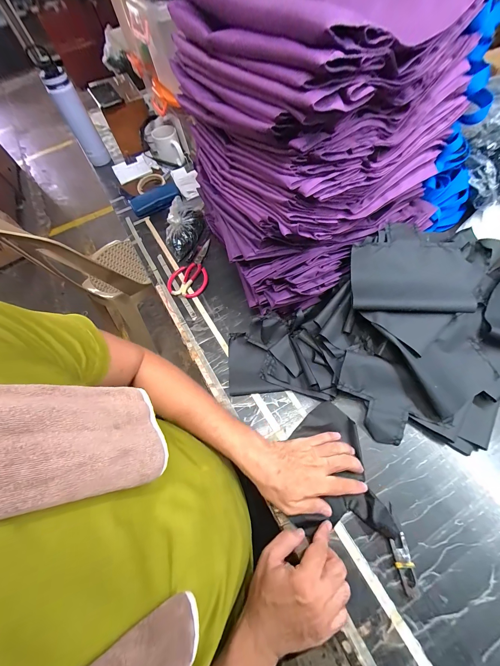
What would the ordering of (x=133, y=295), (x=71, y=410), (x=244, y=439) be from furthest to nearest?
1. (x=133, y=295)
2. (x=244, y=439)
3. (x=71, y=410)

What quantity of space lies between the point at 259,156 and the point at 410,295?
364 millimetres

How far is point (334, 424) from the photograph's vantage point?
0.45 m

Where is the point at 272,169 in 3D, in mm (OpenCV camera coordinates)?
(39, -276, 435)

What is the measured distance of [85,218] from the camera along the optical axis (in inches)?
85.69

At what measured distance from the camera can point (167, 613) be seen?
7.90 inches

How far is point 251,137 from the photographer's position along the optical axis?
45.6 cm

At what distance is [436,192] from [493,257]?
0.638 feet

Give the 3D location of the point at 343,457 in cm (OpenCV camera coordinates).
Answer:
(14.2, 18.8, 39.0)

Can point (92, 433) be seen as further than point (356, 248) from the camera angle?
No

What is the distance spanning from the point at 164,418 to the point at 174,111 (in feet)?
3.06

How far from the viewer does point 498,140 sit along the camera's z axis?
1.797 feet

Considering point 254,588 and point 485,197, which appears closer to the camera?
point 254,588

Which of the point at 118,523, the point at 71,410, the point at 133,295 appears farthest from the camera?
the point at 133,295

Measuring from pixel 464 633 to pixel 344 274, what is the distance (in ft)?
1.75

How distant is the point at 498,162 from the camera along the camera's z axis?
53.6cm

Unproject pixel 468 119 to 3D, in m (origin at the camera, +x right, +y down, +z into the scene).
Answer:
(0.428, -0.418, 0.503)

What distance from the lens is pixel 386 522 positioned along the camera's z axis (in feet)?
1.20

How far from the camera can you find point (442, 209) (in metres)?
0.58

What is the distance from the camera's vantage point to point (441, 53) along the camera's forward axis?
1.248 ft

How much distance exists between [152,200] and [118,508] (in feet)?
2.71

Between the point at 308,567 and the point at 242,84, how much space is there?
668mm

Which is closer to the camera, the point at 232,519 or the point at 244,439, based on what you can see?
the point at 232,519
